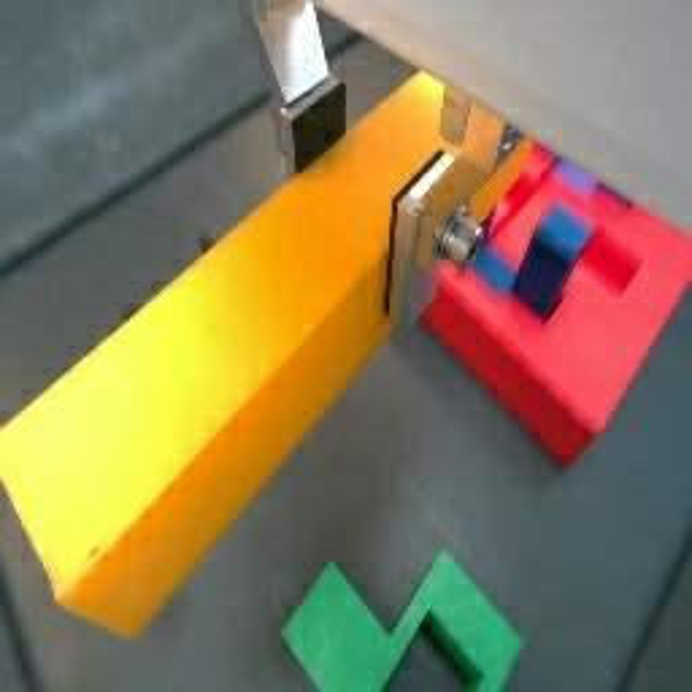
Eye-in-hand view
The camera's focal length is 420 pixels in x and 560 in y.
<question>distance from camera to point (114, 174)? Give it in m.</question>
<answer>Approximately 0.454m</answer>
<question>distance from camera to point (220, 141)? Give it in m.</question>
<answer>Approximately 0.496m</answer>
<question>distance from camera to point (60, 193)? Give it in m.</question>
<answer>Approximately 0.432m</answer>
